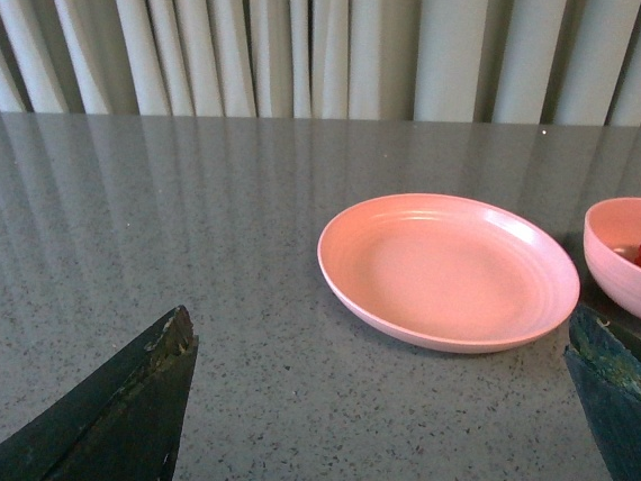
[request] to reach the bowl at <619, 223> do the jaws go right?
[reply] Yes
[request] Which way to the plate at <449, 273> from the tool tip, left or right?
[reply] Going by the photo, right.
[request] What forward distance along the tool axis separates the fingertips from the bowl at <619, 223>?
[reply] 243mm from the fingertips.
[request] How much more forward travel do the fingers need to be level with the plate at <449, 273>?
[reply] Close to 216mm.
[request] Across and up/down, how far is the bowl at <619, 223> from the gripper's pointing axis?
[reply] Move the gripper 231mm to the right and 121mm down.
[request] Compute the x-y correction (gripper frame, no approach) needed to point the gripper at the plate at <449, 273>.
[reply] You'd move 86mm to the right and 152mm down.
